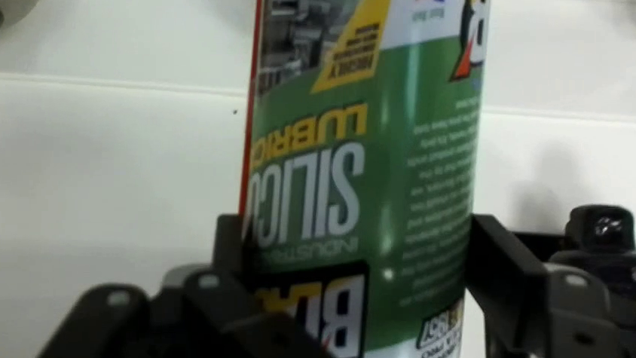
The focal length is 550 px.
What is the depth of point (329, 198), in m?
0.13
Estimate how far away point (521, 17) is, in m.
0.67
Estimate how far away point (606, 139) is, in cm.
64.8
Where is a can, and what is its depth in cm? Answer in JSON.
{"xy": [365, 93], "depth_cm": 12.7}
